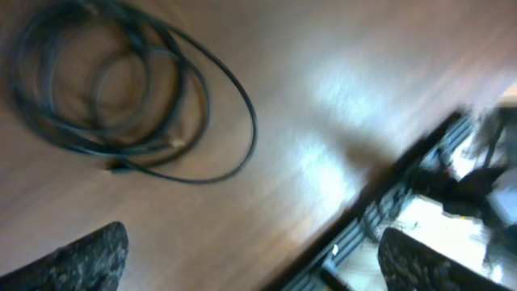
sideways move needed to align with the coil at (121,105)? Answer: 5.9 in left
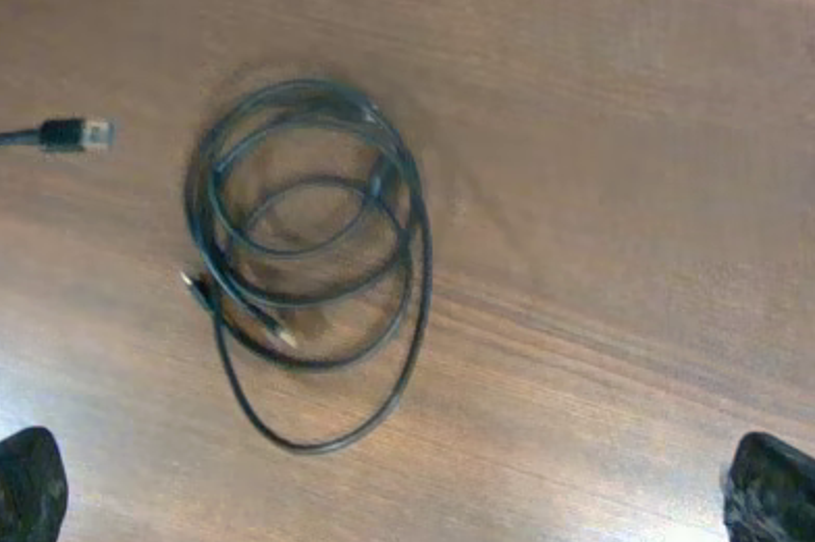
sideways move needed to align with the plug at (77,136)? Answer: 8.6 in left
